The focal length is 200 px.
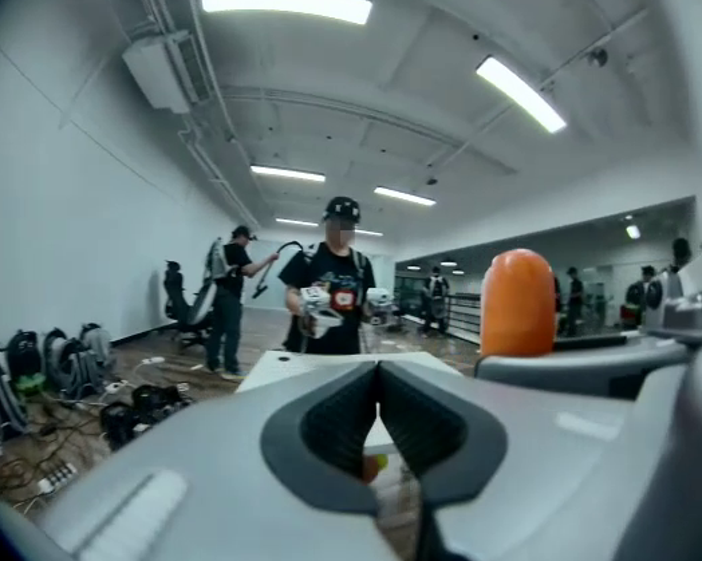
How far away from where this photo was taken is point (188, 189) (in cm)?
248.5

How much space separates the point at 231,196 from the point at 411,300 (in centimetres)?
463.7

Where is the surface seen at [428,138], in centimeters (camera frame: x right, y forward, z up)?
(107.8, 234.6, 202.7)

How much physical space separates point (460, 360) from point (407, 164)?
136.59 inches

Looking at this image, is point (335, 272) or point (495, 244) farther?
point (495, 244)

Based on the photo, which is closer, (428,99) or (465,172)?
(428,99)

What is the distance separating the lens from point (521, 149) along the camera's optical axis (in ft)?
6.728

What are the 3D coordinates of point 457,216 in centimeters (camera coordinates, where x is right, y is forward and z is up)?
(238.1, 400.7, 142.4)

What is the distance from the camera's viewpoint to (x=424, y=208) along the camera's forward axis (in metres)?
4.793

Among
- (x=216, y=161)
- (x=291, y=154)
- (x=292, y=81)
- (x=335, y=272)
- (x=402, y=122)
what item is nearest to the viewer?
(x=335, y=272)

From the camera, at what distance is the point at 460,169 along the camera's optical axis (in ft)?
9.901

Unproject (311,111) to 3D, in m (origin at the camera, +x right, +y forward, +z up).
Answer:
(-0.611, 2.288, 2.361)

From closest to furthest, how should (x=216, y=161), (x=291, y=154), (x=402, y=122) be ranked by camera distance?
1. (x=402, y=122)
2. (x=216, y=161)
3. (x=291, y=154)

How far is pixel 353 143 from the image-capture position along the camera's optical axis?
9.569 ft

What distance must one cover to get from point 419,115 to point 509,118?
1199mm

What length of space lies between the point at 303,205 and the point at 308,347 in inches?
198.60

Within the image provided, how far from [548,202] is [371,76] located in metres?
3.064

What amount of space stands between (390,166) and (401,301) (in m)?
3.206

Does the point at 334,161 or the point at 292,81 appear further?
the point at 334,161

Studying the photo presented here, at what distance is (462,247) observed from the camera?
3896 mm

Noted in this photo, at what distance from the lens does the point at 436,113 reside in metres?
1.938

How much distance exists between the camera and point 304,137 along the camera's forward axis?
2.820 m

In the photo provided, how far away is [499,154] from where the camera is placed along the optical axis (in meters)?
2.315
